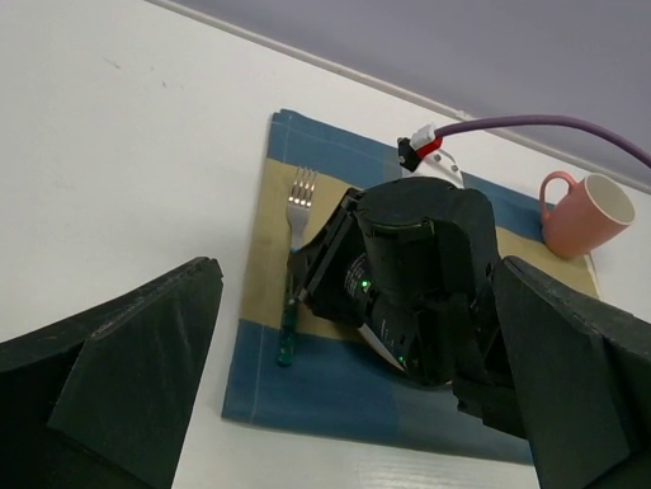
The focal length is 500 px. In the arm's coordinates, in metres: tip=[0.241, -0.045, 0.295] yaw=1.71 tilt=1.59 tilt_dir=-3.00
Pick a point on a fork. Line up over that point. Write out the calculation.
Fork: at (301, 194)
Going straight down, the gripper lands at: (200, 476)
Offset right in the picture ≈ 0.045 m
Offset up in the picture ≈ 0.280 m
Picture right, in the arm's axes = (cos(yaw), sin(yaw)) = (cos(1.71), sin(1.71)) = (-0.139, 0.990)
Picture up, in the arm's axes = (-sin(yaw), cos(yaw)) = (-0.990, -0.139)
Move = offset right * picture right + offset up * picture up = 0.045 * (-0.139, 0.990) + 0.280 * (-0.990, -0.139) = (-0.283, 0.006) m
Goal = tip + move = (0.241, -0.045) + (-0.283, 0.006) = (-0.042, -0.039) m
Distance to move = sqrt((-0.283)^2 + 0.006^2) = 0.283 m
Lined up before moving (within 0.02 m)? 0.283 >= 0.02, so no
